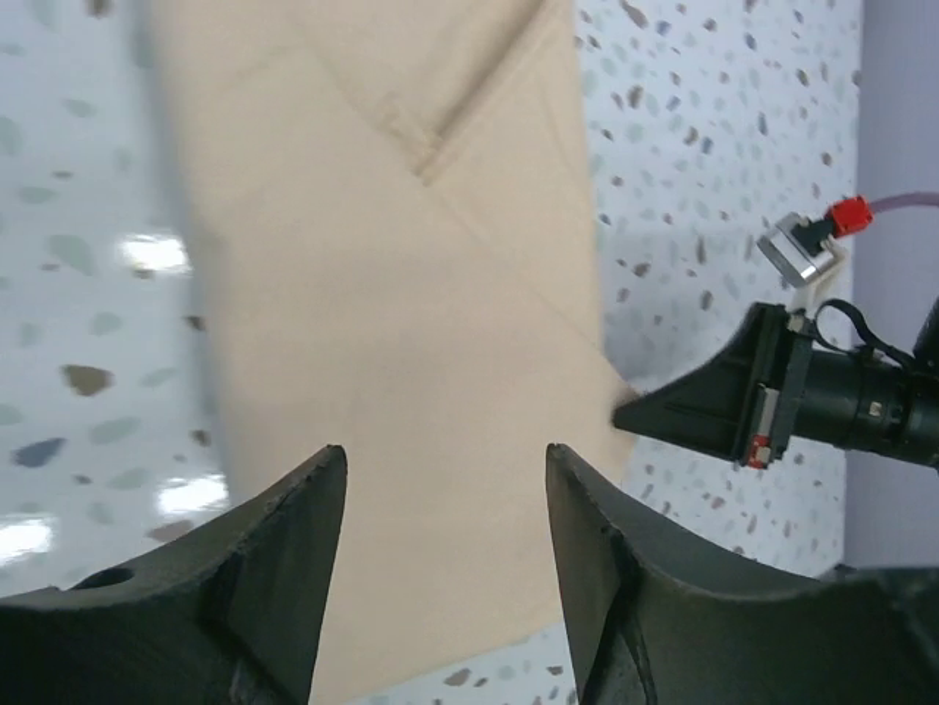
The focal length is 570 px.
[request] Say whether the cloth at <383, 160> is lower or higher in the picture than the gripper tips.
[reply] Higher
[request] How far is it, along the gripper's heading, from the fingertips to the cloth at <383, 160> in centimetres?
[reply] Approx. 22.8 centimetres
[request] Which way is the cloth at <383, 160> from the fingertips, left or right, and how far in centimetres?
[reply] Left by 4.6 centimetres
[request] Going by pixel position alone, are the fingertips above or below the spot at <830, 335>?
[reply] Below
